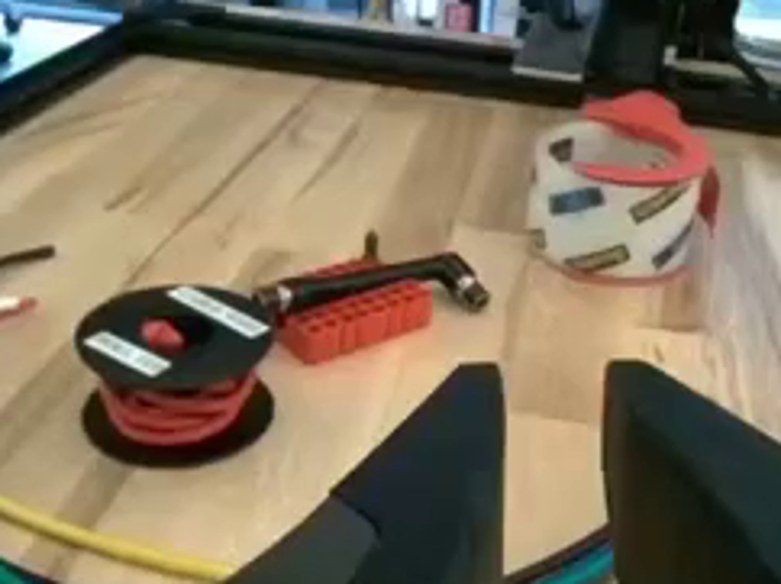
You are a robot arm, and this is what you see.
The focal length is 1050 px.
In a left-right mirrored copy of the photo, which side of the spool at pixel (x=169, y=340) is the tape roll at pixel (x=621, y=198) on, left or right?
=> left
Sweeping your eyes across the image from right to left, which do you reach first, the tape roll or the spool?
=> the tape roll
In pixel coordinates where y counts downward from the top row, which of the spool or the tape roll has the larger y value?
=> the spool
